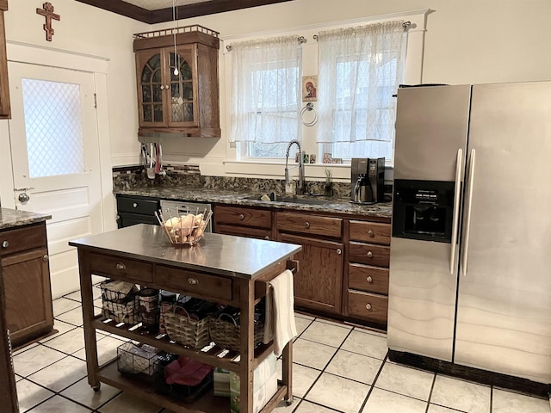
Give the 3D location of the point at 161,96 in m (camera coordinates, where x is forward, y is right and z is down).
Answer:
(4.25, -1.16, -1.12)

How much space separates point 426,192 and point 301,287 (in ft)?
4.51

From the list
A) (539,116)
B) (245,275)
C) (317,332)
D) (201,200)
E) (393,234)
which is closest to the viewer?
(245,275)

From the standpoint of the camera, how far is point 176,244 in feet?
7.12

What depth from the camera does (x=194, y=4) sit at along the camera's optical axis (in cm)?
425

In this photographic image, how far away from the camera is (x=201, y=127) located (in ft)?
13.5

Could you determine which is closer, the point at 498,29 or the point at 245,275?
the point at 245,275

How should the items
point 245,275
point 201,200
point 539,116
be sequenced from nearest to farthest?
point 245,275 < point 539,116 < point 201,200

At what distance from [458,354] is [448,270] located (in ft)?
1.74

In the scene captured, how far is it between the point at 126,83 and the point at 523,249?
3909mm

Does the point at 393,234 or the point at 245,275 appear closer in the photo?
the point at 245,275

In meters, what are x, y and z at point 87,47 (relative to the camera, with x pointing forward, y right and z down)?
(3.96, -1.78, -1.51)

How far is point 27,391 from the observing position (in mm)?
2434

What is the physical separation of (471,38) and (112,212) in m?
3.65

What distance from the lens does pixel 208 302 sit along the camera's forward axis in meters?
2.19

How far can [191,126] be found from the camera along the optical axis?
4.11 metres

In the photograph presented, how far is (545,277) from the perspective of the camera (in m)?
2.29

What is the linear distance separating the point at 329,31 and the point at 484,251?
7.40 feet

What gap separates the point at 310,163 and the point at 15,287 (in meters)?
2.54

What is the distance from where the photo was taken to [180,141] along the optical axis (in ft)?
15.1

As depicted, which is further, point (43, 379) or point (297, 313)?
point (297, 313)

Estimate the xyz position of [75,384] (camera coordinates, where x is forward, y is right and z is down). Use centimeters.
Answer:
(250, -120, 107)

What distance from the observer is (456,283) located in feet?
8.17
